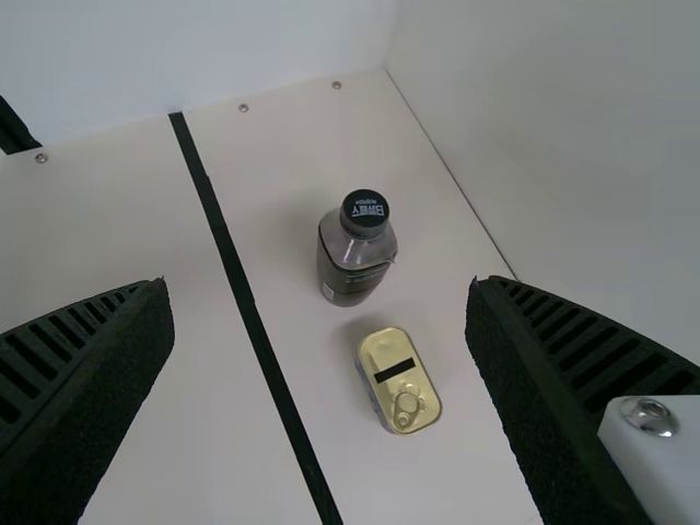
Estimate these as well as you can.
How far away from the viewer does the spot at (605, 288) sit? In cm, please. Format: JSON
Answer: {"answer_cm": 41.6}
How far is the spot at (270, 276) from me, looking through this camera? In cm, please. Format: JSON
Answer: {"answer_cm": 49.3}
the spot at (144, 405) vs the spot at (443, 109), which is further away
Format: JSON
Answer: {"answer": "spot at (443, 109)"}
Is the spot at (18, 456) less than 12 cm from the camera? Format: JSON
Answer: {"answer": true}
How far is the spot at (311, 486) from where the picture was taken? In cm, please. Format: JSON
Answer: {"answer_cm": 40.8}
